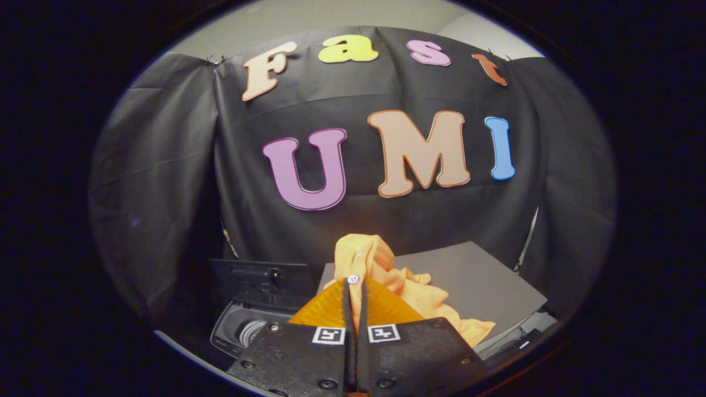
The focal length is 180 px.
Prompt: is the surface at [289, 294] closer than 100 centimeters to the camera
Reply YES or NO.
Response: YES

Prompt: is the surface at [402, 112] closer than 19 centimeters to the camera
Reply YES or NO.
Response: NO

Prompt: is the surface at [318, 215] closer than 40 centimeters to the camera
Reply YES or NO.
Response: NO

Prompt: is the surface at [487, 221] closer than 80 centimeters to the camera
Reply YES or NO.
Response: YES

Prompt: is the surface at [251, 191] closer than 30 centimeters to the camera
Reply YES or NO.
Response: NO

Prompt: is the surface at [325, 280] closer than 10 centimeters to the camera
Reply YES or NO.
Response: NO

